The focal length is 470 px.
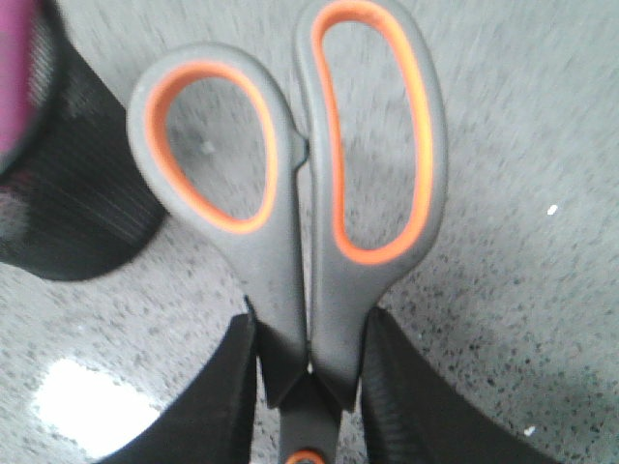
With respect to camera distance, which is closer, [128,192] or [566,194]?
[128,192]

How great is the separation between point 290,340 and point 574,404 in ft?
0.463

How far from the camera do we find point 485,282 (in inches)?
8.00

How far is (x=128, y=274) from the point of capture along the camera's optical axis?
8.28 inches

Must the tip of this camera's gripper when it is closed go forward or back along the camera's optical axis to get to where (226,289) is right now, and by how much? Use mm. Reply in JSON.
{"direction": "forward", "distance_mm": 89}

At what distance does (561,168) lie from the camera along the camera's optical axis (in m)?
0.219

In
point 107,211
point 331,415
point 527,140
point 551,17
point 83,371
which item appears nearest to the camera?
point 331,415

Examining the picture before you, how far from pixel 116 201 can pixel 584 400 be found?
197mm

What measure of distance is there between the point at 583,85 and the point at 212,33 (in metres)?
0.188

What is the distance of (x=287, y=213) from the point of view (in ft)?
0.333

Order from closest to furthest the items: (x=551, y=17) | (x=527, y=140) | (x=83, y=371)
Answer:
1. (x=83, y=371)
2. (x=527, y=140)
3. (x=551, y=17)

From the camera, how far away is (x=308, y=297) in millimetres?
188

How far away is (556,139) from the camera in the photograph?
0.223m

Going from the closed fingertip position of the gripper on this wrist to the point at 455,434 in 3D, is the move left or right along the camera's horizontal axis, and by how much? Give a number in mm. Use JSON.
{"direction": "right", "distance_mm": 19}

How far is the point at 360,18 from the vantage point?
0.099 metres

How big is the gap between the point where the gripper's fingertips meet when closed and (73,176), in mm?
95

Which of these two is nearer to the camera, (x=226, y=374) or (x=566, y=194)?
(x=226, y=374)

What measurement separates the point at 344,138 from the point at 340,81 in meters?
0.032

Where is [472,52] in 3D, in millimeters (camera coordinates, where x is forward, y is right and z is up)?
(240, 80, 85)

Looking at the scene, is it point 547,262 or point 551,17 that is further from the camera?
point 551,17

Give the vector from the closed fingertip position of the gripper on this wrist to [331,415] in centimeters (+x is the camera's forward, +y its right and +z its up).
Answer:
(0.1, 0.4, -1.6)

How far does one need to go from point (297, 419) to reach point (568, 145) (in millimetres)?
182

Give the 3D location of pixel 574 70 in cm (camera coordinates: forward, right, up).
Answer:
(23.5, 12.8, 7.5)

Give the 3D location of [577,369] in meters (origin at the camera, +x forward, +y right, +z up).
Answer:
(0.191, 0.106, -0.059)

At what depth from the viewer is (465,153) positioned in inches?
8.78

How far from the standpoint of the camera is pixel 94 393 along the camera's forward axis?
19.5cm

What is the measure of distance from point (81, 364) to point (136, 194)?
0.075 metres
